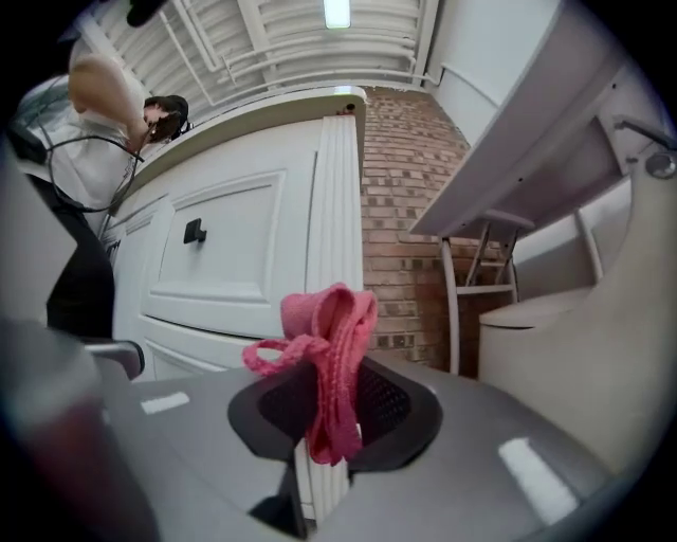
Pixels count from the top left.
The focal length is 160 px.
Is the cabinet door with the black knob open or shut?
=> The cabinet door is shut.
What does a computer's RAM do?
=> RAM temporarily stores the data and programs the computer is currently using.
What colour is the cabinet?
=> The cabinet is white.
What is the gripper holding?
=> A pink cloth
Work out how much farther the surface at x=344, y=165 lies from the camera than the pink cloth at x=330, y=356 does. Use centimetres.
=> about 8.7 cm
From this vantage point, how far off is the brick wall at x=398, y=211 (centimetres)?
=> about 69.4 cm
